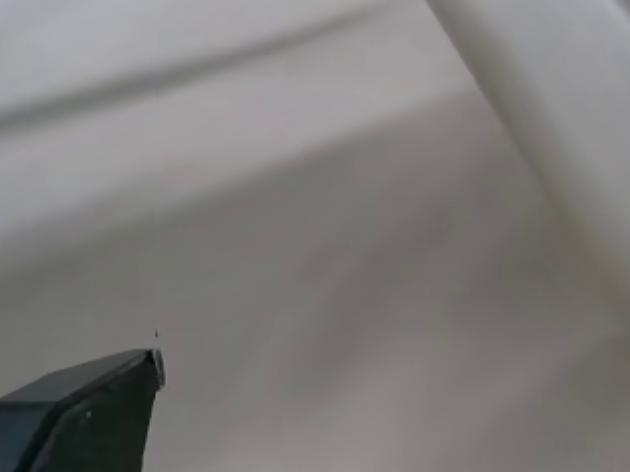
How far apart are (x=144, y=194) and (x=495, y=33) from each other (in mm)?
148

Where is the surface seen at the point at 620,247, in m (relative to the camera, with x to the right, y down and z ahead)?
(0.038, 0.001, 0.096)

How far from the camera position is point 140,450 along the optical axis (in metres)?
0.094

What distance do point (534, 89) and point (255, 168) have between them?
5.87 inches

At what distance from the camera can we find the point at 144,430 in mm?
96

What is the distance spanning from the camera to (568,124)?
107 millimetres

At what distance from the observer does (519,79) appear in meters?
0.116

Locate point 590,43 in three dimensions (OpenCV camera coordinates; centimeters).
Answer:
(3.9, -2.7, 11.1)

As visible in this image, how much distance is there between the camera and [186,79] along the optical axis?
291mm

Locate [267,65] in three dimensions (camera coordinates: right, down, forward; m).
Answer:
(-0.016, -0.061, 0.296)

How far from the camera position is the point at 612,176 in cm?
9.9

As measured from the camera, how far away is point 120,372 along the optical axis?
0.299 feet

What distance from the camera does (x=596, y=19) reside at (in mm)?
113

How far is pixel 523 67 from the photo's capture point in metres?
0.116
